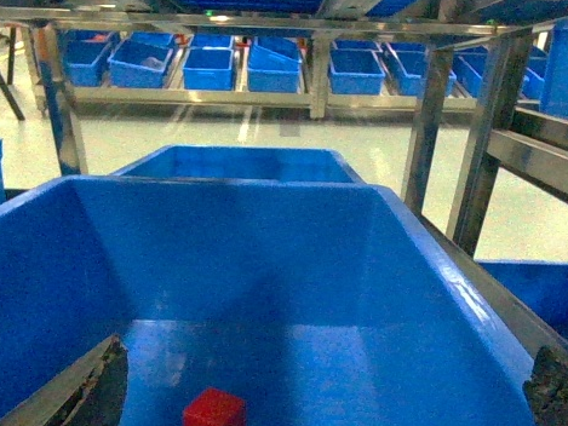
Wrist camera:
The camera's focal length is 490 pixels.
Is the red magnetic block located at (216, 421) or pixel (333, 327) the nearer one? Use a full sentence.
Measured from the camera, the closer of the red magnetic block located at (216, 421) and pixel (333, 327) is the red magnetic block located at (216, 421).

Depth-wise, which is further back, pixel (222, 346) or pixel (45, 406)? Use a full sentence.
Between pixel (222, 346) and pixel (45, 406), the one lying at greater depth is pixel (222, 346).

How much larger is the depth of pixel (315, 385) than that of pixel (439, 315)? Roughly is fine. Use a full sentence.
The depth of pixel (315, 385) exceeds that of pixel (439, 315) by 167 millimeters.

Depth estimate for pixel (361, 259), please. Roughly is fine. Use a full sentence.
The camera is separated from pixel (361, 259) by 531 millimeters.

How much distance separates the camera from pixel (320, 334)? Roughly is fine. Use a full sentence.
The camera is separated from pixel (320, 334) by 544 millimeters.

